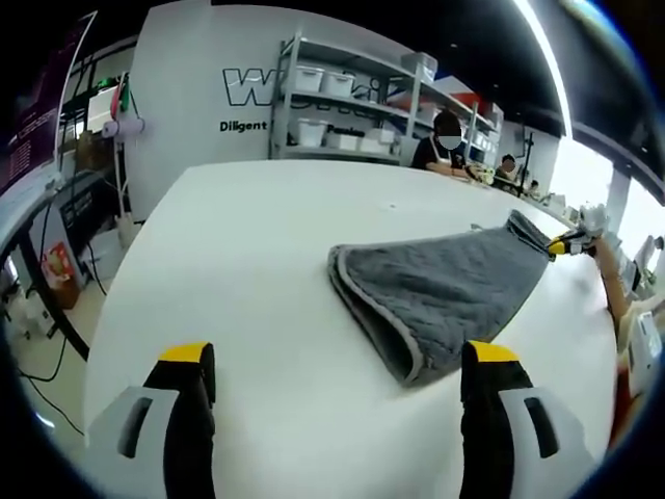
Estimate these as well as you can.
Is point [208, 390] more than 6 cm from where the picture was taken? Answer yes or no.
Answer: Yes
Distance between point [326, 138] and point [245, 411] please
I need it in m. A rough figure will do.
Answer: Approximately 2.67 m.
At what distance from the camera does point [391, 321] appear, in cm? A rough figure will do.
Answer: It's 14 cm away.
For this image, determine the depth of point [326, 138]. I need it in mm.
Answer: Its depth is about 2367 mm.
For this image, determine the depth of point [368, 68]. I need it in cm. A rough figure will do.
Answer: It's 204 cm away.
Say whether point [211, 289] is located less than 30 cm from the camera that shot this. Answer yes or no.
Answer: Yes
